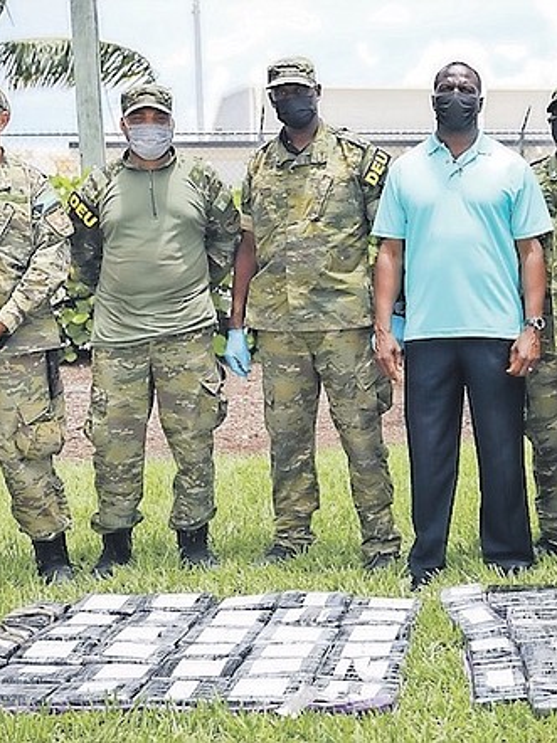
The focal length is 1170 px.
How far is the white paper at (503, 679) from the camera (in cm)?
413.3
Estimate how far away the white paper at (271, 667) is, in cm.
425.4
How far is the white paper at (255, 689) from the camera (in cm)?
406.2
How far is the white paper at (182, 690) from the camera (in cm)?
405.9
